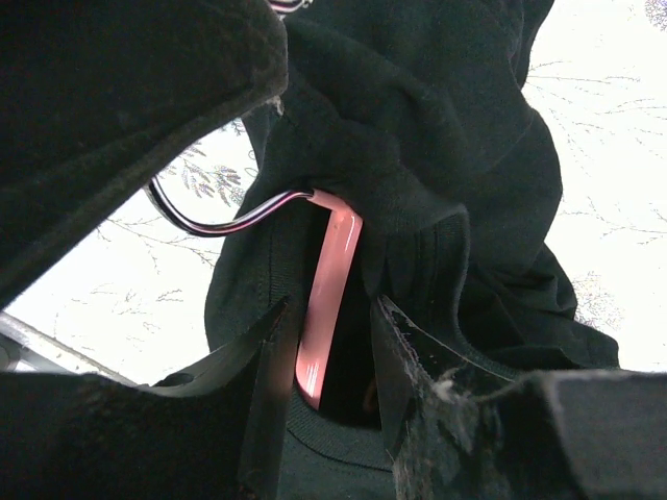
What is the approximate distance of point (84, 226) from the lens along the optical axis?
4.6 centimetres

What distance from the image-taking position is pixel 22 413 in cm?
3.3

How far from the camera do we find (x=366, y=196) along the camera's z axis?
0.13 meters

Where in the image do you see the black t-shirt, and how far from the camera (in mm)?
(438, 125), 144 mm

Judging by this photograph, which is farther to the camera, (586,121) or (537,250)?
(586,121)

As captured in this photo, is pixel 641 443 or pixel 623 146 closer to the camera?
pixel 641 443

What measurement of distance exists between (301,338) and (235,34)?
0.349 ft

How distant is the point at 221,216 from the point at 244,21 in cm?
20.3

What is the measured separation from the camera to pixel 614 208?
0.892 feet

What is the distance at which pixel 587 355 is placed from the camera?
236 mm

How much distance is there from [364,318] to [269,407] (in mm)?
81

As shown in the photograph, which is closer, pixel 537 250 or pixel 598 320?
pixel 537 250

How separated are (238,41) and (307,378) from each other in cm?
11.5

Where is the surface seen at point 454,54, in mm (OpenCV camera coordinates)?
(45, -76, 153)

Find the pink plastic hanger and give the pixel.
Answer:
[336, 240]

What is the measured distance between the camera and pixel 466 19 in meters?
0.15

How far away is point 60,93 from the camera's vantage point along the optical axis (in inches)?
1.79

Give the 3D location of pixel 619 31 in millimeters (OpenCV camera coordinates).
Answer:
(188, -148, 268)

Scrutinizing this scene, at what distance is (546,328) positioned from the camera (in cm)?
22.5
